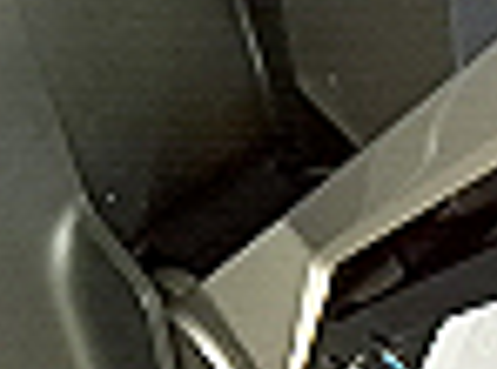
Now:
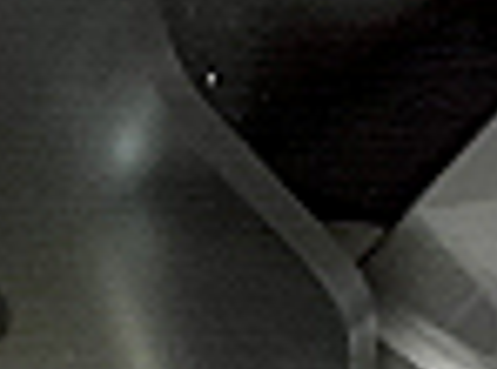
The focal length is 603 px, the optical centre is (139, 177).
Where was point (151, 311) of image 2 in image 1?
[75, 306]
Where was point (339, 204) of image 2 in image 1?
[169, 259]
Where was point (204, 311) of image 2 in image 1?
[98, 306]
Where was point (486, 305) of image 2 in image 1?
[206, 303]
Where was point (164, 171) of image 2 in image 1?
[79, 246]
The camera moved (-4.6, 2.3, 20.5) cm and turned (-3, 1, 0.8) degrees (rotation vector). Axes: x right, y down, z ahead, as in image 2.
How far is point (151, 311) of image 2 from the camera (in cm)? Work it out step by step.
Match in image 1: (75, 306)
Lens distortion: small
Without the rotation = (75, 306) rotated by (3, -1, -0.8) degrees = (67, 274)
Disparity in x = 67 - 151 = -84 px
Pixels from centre = 67 - 139 = -72 px
Depth = (focal length × move right - pixels from centre × move ahead) / disparity = (603 × (-4.6) - (-72) × 20.5) / (-84) = (-2773.8 - (-1476)) / (-84) = -1297.8 / (-84) = 15.4 cm
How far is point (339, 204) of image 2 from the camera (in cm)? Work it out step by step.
Match in image 1: (169, 259)
Lens distortion: small
Without the rotation = (169, 259) rotated by (3, -1, -0.8) degrees = (159, 227)
Disparity in x = 159 - 339 = -180 px
Pixels from centre = 159 - 139 = 20 px
Depth = (focal length × move right - pixels from centre × move ahead) / disparity = (603 × (-4.6) - 20 × 20.5) / (-180) = (-2773.8 - 410) / (-180) = -3183.8 / (-180) = 17.7 cm
